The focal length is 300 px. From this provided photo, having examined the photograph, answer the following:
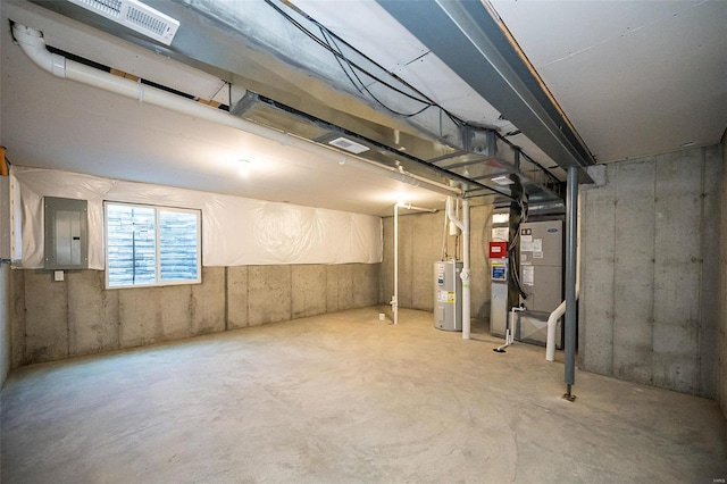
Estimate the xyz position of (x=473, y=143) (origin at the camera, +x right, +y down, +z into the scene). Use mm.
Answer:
(825, -740, 2293)

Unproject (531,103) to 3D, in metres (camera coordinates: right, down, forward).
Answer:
(0.93, -0.77, 1.69)

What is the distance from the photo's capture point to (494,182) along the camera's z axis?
325cm

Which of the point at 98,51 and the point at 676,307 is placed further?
the point at 676,307

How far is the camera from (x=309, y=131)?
1.96 m

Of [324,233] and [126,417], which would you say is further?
[324,233]

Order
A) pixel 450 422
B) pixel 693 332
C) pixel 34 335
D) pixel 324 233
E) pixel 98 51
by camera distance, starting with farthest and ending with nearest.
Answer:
pixel 324 233 → pixel 34 335 → pixel 693 332 → pixel 450 422 → pixel 98 51

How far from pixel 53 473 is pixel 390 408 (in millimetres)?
2153

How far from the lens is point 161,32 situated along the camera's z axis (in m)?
1.13

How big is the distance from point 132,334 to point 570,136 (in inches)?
215

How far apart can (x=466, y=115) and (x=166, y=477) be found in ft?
9.58

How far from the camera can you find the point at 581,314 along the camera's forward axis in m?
3.35

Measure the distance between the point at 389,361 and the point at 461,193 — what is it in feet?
8.12

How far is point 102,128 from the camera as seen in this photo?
232 centimetres

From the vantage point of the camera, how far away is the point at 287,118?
1.79 metres

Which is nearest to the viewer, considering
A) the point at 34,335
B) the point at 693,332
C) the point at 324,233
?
the point at 693,332

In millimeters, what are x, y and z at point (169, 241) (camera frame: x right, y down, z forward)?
(-2852, -8, 4484)

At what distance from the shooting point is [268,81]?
1.41 meters

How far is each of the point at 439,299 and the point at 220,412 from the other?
3.56m

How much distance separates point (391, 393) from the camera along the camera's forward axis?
2.76m

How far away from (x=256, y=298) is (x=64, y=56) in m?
4.30

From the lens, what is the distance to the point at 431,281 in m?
6.57

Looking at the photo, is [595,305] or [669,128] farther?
[595,305]
